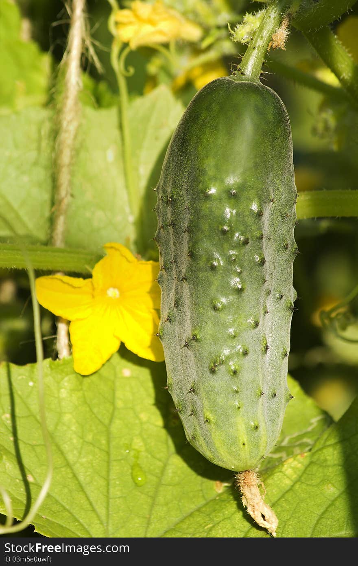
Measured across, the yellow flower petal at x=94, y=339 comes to 1.7 centimeters.
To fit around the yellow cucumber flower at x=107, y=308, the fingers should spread 3.8 centimeters.
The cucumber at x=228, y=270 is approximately 3.8 centimeters in width.
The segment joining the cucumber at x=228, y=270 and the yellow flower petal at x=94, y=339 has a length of 6.0 centimeters.
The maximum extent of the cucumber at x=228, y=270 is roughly 11.4 centimeters.
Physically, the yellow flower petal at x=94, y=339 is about 2.4 centimeters in length.
